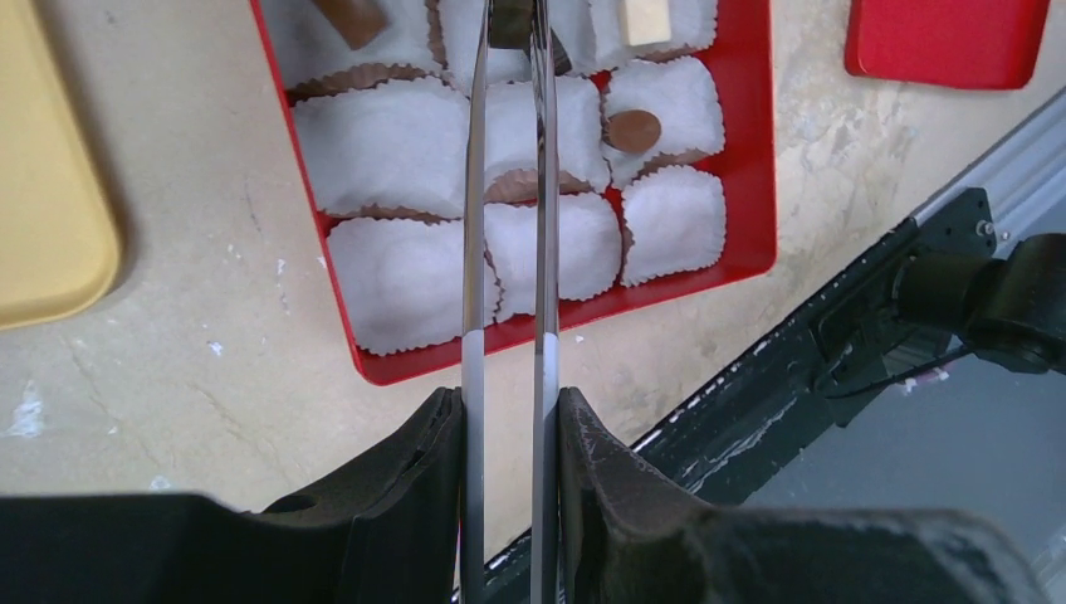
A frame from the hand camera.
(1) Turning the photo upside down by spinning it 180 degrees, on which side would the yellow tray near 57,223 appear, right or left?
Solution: Right
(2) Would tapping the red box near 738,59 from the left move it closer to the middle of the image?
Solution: No
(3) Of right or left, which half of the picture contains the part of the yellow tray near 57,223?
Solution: Left
